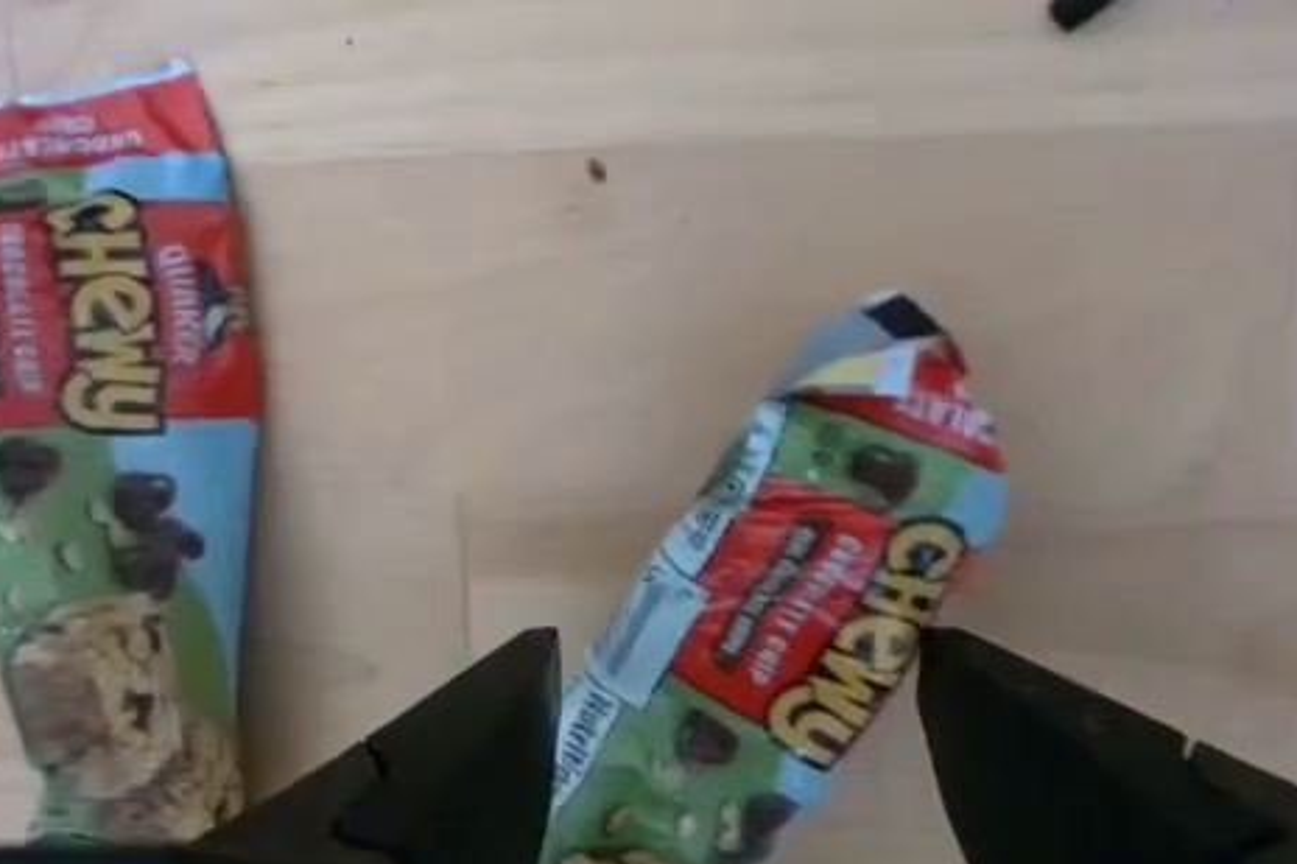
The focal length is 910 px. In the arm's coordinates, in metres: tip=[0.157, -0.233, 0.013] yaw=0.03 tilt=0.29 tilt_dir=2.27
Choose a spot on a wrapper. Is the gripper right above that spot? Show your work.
Wrapper: pixel (747, 666)
Where the gripper would land: (744, 665)
Gap right in the picture ≈ 0.000 m
Gap up in the picture ≈ 0.000 m
Picture right, in the arm's axes = (cos(yaw), sin(yaw)) = (cos(0.03), sin(0.03)) = (1.000, 0.030)
Picture up, in the arm's axes = (-sin(yaw), cos(yaw)) = (-0.030, 1.000)
Move = gap right · picture right + gap up · picture up = 0.000 · (1.000, 0.030) + 0.000 · (-0.030, 1.000) = (0.000, 0.000) m
Target = tip + move = (0.157, -0.233) + (0.000, 0.000) = (0.157, -0.233) m
Length of the move = √(0.000² + 0.000²) = 0.000 m
Lined up (within 0.02 m)? 0.000 < 0.02, so yes
